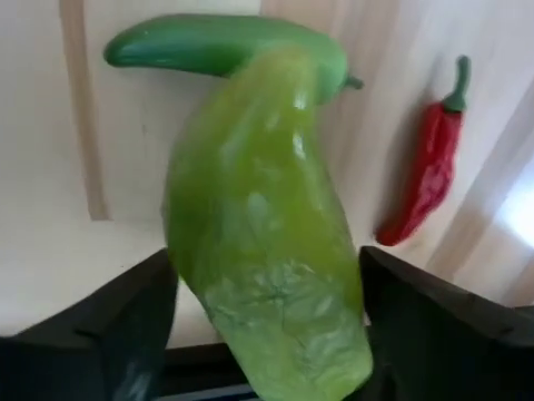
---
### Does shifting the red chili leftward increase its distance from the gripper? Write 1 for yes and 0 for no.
0

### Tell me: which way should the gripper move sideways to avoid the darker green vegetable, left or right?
right

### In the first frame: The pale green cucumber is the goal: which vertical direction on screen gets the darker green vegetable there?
down

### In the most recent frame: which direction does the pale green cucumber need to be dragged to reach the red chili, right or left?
right

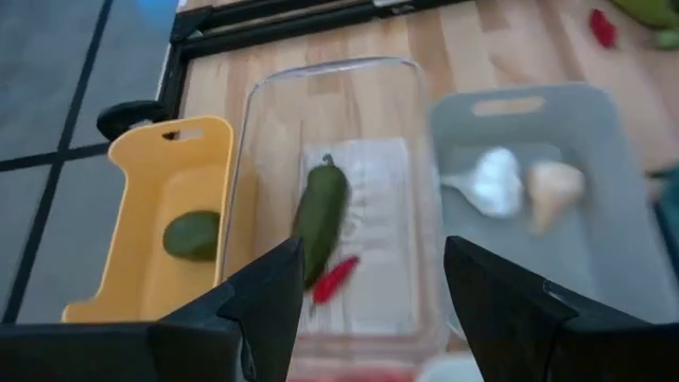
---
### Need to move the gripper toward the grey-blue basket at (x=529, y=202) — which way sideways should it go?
right

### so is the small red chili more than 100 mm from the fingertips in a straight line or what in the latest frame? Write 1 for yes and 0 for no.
1

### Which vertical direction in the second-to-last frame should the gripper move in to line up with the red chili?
up

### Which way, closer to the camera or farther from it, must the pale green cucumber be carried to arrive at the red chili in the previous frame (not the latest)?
farther

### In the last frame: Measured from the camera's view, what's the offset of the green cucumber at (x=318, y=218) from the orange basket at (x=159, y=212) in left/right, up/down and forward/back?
188 mm right, then 1 mm down, then 72 mm back

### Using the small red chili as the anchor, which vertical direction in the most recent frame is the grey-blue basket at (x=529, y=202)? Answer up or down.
up

